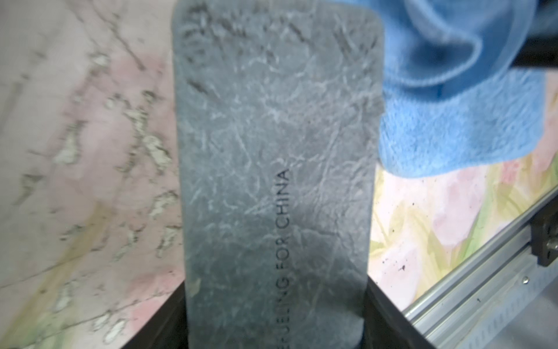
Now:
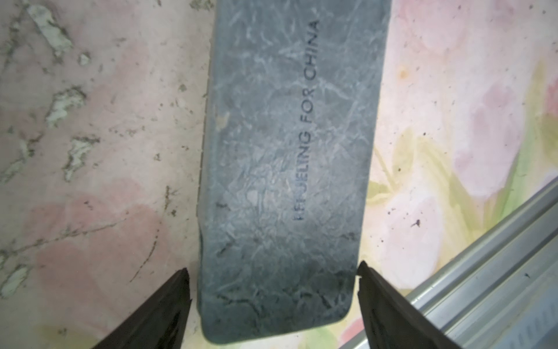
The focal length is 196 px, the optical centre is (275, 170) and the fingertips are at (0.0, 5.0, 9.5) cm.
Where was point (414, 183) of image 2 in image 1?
[403, 239]
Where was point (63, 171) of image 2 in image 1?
[156, 250]
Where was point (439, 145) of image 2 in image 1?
[423, 211]
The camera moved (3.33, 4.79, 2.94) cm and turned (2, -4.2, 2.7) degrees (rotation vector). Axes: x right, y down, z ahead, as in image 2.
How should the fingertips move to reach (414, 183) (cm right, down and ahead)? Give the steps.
In image 1: (403, 239)
Lens distortion: small, but non-square pixels can throw off triangulation
Estimated depth ≈ 12.8 cm
Right of the camera = (x - centre x) × depth / focal length = (414 - 275) × 12.8 / 196 = 9.1 cm
Down from the camera = (y - centre y) × depth / focal length = (183 - 170) × 12.8 / 196 = 0.8 cm
Offset = (right, down, depth) - fingertips = (9.1, 0.8, 12.8) - (0.0, 5.0, 9.5) = (9.1, -4.2, 3.3) cm
Between the fingers? no
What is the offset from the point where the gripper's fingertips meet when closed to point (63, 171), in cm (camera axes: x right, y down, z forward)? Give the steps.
In image 1: (156, 250)
Lens distortion: small
Corrected for the turn = (156, 250) rotated by (-2, 4.2, -2.7) degrees = (177, 260)
Disparity in x = 177 - 63 = 114 px
Pixels from centre = 177 - 275 = -98 px
Depth = (focal length × move right - pixels from centre × move ahead) / disparity = (196 × 3.33 - (-98) × 2.94) / 114 = (652.68 - (-288.12)) / 114 = 940.8 / 114 = 8.3 cm
Right of the camera = (x - centre x) × depth / focal length = (63 - 275) × 8.3 / 196 = -9.0 cm
Down from the camera = (y - centre y) × depth / focal length = (171 - 170) × 8.3 / 196 = 0.0 cm
Offset = (right, down, depth) - fingertips = (-9.0, 0.0, 8.3) - (0.0, 5.0, 9.5) = (-9.0, -5.0, -1.2) cm
Between the fingers? no
